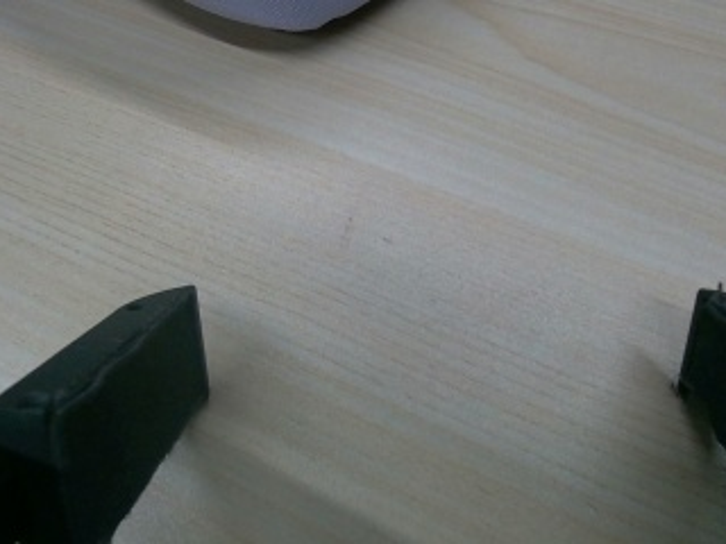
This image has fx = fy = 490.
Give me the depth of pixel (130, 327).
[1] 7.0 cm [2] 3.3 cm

[1] 7.0 cm

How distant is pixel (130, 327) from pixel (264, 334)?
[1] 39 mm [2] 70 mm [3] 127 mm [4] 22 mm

[1] 39 mm

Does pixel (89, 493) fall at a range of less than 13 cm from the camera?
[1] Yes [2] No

[1] Yes

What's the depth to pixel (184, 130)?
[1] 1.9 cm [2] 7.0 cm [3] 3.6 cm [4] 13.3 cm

[4] 13.3 cm

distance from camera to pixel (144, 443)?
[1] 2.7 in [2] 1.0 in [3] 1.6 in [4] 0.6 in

[1] 2.7 in

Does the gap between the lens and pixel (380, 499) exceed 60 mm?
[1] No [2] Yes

[2] Yes

